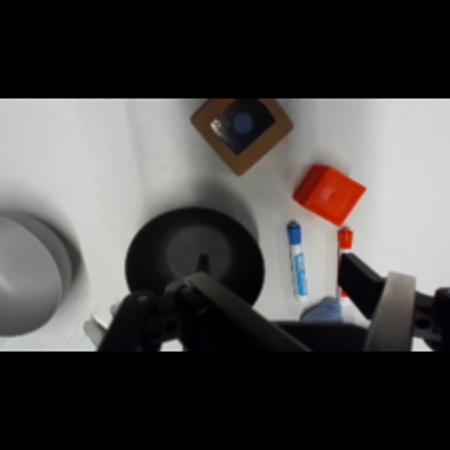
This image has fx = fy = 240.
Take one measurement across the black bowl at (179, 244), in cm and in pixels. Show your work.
True span ≈ 16.4 cm
Edge pixels: (130, 246), (262, 260)
Span in pixels = √((262 - 130)² + (260 - 246)²) = 133 px
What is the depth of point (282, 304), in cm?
38.4
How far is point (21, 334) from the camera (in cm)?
32.7
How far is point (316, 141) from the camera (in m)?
0.319
